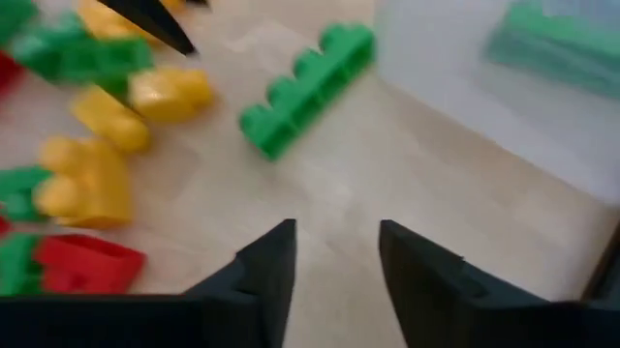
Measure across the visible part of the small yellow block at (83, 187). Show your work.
Actual size ≈ 6.5 cm
Edges: (82, 226), (85, 139)
Size in the image = √((85 − 82)² + (226 − 139)²) = 87 px
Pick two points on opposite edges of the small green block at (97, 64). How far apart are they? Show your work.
Actual size ≈ 7.4 cm
Edges: (61, 66), (152, 62)
Size in the image = √((152 − 61)² + (66 − 62)²) = 91 px
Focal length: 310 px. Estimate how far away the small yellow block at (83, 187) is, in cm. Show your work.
Depth = focal length × actual size ÷ size in the image = 310 × 6.5 ÷ 87 = 23.2 cm
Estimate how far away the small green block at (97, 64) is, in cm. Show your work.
Depth = focal length × actual size ÷ size in the image = 310 × 7.4 ÷ 91 = 25.2 cm
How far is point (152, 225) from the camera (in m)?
0.253
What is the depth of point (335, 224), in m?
0.238
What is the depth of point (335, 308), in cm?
22.3
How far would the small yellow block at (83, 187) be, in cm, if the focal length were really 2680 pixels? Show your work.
Depth = focal length × actual size ÷ size in the image = 2680 × 6.5 ÷ 87 = 200.2 cm
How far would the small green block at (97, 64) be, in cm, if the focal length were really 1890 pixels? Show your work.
Depth = focal length × actual size ÷ size in the image = 1890 × 7.4 ÷ 91 = 153.7 cm
